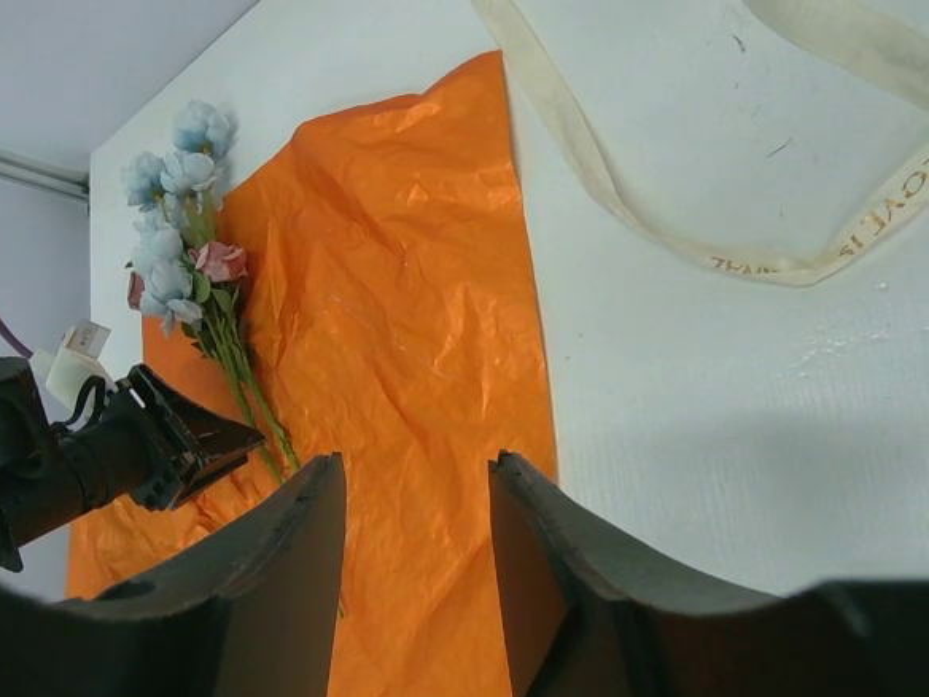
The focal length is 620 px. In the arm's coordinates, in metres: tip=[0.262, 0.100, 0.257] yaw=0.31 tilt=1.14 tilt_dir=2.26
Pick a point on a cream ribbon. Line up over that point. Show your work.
Cream ribbon: pixel (862, 40)
Where the gripper would land: (700, 463)
Gap right in the image ≈ 0.089 m
Gap up in the image ≈ 0.209 m
Image right, in the arm's axes = (cos(yaw), sin(yaw)) = (cos(0.31), sin(0.31)) = (0.952, 0.305)
Image up, in the arm's axes = (-sin(yaw), cos(yaw)) = (-0.305, 0.952)
Move = gap right · image right + gap up · image up = 0.089 · (0.952, 0.305) + 0.209 · (-0.305, 0.952) = (0.021, 0.226) m
New position = tip + move = (0.262, 0.100) + (0.021, 0.226) = (0.283, 0.326) m
Distance to move = √(0.021² + 0.226²) = 0.227 m
Already lined up (within 0.02 m)? 0.227 ≥ 0.02, so no
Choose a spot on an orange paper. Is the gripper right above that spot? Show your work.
Orange paper: pixel (396, 342)
Where the gripper would land: (700, 463)
Gap right in the image ≈ -0.213 m
Gap up in the image ≈ 0.093 m
Image right, in the arm's axes = (cos(yaw), sin(yaw)) = (cos(0.31), sin(0.31)) = (0.952, 0.305)
Image up, in the arm's axes = (-sin(yaw), cos(yaw)) = (-0.305, 0.952)
Move = gap right · image right + gap up · image up = -0.213 · (0.952, 0.305) + 0.093 · (-0.305, 0.952) = (-0.231, 0.024) m
New position = tip + move = (0.262, 0.100) + (-0.231, 0.024) = (0.031, 0.124) m
Distance to move = √((-0.231)² + 0.024²) = 0.232 m
Lined up (within 0.02 m)? 0.232 ≥ 0.02, so no
